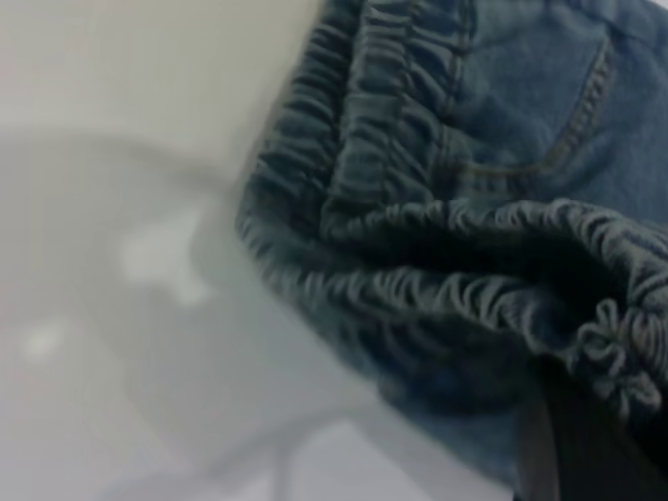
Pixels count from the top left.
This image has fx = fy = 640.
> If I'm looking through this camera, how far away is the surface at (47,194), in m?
0.262m
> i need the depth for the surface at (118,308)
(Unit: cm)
26.6cm
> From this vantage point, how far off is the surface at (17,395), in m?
0.251m
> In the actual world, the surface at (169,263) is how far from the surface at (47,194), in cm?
5.4cm
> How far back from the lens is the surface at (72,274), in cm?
26.2cm
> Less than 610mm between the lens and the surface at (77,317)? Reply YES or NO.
YES
